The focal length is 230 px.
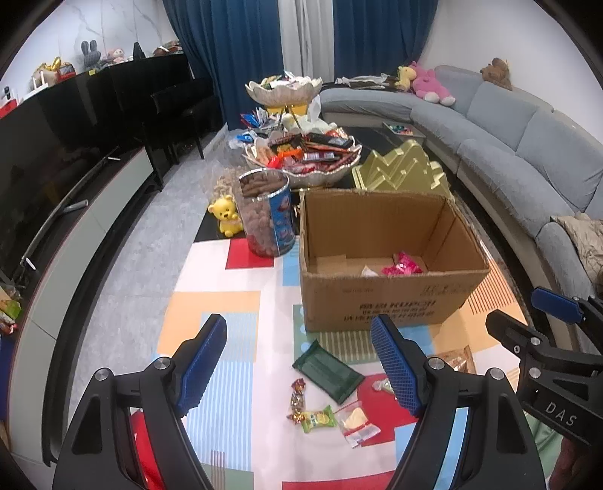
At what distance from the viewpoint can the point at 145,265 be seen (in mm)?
1019

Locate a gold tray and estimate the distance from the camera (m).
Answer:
[401,171], 0.372 m

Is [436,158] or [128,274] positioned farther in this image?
[436,158]

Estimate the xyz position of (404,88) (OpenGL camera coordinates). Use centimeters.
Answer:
(105.9, 167.8, -169.2)

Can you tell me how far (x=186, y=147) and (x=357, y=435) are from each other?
2.568 m

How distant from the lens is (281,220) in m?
0.387

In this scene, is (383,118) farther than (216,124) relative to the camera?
No

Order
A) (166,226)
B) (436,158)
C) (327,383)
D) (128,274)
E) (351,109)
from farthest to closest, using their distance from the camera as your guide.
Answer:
(351,109) → (436,158) → (166,226) → (128,274) → (327,383)

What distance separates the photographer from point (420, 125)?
1.375m

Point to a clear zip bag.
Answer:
[356,421]

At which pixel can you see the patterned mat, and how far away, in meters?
(240,339), 0.338 meters

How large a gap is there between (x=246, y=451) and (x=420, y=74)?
9.537 ft

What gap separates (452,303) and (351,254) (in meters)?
0.200

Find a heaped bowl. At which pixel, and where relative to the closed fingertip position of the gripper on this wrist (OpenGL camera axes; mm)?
(301, 156), offset (6, 253, -348)

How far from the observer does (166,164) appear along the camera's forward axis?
5.679ft

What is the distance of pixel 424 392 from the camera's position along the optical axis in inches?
2.39

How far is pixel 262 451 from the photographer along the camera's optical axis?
0.223 metres

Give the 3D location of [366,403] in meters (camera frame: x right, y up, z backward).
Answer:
(0.092, -0.202, -0.261)

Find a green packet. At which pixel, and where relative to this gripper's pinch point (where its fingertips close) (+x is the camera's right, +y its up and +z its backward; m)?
(326,369), offset (0.039, -0.121, -0.161)

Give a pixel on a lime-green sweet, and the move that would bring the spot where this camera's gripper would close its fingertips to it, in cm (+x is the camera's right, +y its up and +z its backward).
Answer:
(319, 418), offset (2.6, -17.1, -11.1)

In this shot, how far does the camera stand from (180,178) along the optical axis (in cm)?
162.3

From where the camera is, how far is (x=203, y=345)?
0.085m

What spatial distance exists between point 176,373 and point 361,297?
0.213m
